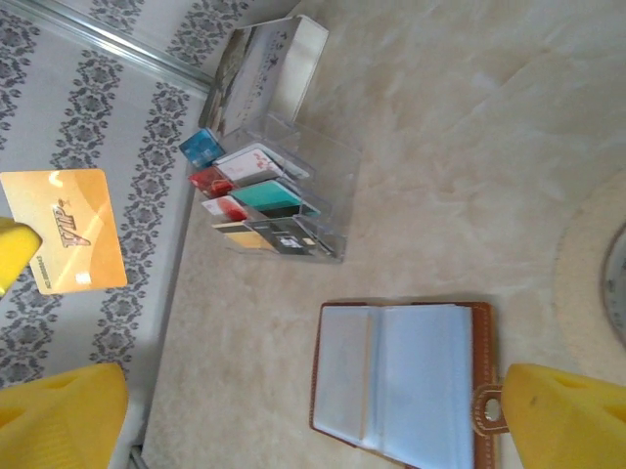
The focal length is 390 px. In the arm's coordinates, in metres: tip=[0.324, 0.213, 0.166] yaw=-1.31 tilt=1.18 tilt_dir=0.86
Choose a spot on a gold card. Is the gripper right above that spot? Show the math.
Gold card: at (64, 204)
Spot straight below the gripper: (583, 394)
Gap right in the image ≈ -0.168 m
Gap up in the image ≈ 0.107 m
Image right, in the arm's axes = (cos(yaw), sin(yaw)) = (cos(-1.31), sin(-1.31)) = (0.258, -0.966)
Image up, in the arm's axes = (-sin(yaw), cos(yaw)) = (0.966, 0.258)
Move = gap right × image right + gap up × image up = -0.168 × (0.258, -0.966) + 0.107 × (0.966, 0.258) = (0.060, 0.190) m
Target = tip + move = (0.324, 0.213) + (0.060, 0.190) = (0.384, 0.403) m
Length of the move = √(0.060² + 0.190²) = 0.199 m
Lined up (within 0.02 m)? 0.199 ≥ 0.02, so no
